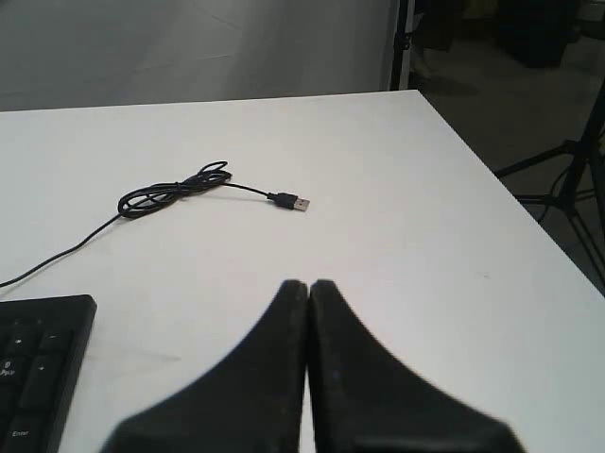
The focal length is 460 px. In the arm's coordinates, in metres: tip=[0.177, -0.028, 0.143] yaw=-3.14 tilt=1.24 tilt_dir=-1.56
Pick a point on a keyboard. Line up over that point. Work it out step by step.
Keyboard: at (44, 332)
Going straight down, the gripper lands: below the image
Gap right in the image ≈ -0.166 m
Gap up in the image ≈ 0.112 m
Image right, in the arm's axes = (cos(yaw), sin(yaw)) = (cos(-3.14), sin(-3.14)) = (-1.000, -0.002)
Image up, in the arm's axes = (-sin(yaw), cos(yaw)) = (0.002, -1.000)
Move = gap right * image right + gap up * image up = -0.166 * (-1.000, -0.002) + 0.112 * (0.002, -1.000) = (0.166, -0.112) m
New position = tip + move = (0.177, -0.028) + (0.166, -0.112) = (0.343, -0.140) m
Distance to move = sqrt(0.166^2 + (-0.112)^2) = 0.200 m
Already lined up (within 0.02 m)? 0.200 >= 0.02, so no
